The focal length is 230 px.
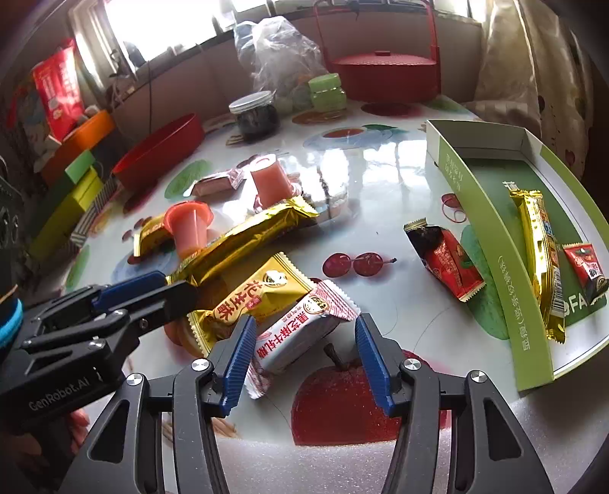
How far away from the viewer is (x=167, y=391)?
6.3 centimetres

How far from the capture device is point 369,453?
0.267 ft

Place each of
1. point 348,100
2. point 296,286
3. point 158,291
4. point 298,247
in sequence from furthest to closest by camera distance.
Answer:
1. point 348,100
2. point 298,247
3. point 296,286
4. point 158,291

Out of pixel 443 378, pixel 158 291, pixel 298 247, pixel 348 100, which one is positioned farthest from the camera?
pixel 348 100

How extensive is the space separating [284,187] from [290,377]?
144 millimetres

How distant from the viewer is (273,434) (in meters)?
0.100

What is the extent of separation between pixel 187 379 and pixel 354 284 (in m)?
0.108

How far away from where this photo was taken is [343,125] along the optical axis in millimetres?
278

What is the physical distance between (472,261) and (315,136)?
0.237 meters

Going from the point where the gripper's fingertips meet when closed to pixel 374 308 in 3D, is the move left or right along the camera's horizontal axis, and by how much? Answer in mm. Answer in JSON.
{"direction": "right", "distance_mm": 40}

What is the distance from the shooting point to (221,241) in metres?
0.159

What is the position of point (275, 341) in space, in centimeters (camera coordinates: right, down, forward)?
(-1.4, 4.2, 11.4)

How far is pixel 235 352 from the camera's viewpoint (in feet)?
0.287

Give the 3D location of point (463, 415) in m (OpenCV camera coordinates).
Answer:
(0.053, 0.053, 0.051)

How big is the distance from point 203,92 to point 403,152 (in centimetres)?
54.1

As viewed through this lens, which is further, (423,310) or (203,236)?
(203,236)

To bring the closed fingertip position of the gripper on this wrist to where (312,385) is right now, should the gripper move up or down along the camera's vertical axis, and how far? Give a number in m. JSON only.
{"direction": "down", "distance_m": 0.033}

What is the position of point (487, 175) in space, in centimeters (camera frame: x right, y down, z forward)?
(17.9, -8.1, 16.5)

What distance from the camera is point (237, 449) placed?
95 millimetres

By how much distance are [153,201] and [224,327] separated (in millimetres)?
274

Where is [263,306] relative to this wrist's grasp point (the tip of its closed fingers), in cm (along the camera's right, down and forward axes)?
(-2.4, -0.9, 0.2)

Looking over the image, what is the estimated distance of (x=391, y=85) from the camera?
286 mm

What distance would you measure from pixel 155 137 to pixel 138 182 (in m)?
0.193

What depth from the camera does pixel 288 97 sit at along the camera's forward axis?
1.105 feet

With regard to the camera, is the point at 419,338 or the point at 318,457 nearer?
the point at 318,457

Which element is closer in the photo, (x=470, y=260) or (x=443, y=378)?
(x=443, y=378)

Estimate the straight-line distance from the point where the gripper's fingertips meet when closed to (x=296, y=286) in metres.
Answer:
0.022
